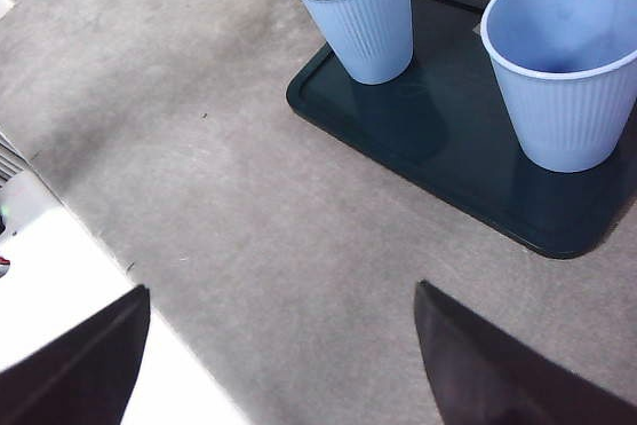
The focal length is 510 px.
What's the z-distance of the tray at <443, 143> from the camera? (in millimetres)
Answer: Depth: 376 mm.
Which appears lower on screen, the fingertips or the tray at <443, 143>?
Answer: In the picture, the fingertips appear lower than the tray at <443, 143>.
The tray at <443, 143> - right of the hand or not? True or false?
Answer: true
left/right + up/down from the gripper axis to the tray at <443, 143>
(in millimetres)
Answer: You'd move 118 mm right and 42 mm down.
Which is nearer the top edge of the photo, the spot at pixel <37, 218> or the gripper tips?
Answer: The spot at pixel <37, 218> is closer to the top edge than the gripper tips.
